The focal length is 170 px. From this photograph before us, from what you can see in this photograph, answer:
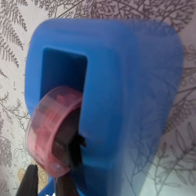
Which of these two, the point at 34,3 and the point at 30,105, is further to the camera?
the point at 34,3

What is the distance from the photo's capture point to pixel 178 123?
9.8 centimetres

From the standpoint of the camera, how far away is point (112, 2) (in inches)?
3.88

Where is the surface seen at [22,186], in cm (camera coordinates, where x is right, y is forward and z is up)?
(-3.5, 7.4, -3.8)

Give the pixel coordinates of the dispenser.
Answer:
(132, 89)

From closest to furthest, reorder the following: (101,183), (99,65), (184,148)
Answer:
1. (99,65)
2. (101,183)
3. (184,148)

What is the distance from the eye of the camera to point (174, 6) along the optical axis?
8.7 centimetres

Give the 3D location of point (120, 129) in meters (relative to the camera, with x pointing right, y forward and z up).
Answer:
(0.006, 0.060, -0.009)

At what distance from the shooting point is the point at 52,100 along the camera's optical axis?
6.9 centimetres

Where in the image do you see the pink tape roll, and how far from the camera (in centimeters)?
(49, 131), 6.4 centimeters

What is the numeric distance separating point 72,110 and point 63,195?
0.115ft

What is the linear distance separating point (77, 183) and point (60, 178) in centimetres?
1.1

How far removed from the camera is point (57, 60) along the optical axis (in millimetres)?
74

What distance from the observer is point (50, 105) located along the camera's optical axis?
6.7cm

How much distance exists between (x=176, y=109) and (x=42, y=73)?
0.220 feet

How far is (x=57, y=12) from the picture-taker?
4.67 inches

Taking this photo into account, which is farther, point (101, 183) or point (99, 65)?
point (101, 183)

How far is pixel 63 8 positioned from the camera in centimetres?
11.6

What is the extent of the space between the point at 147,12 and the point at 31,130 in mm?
78
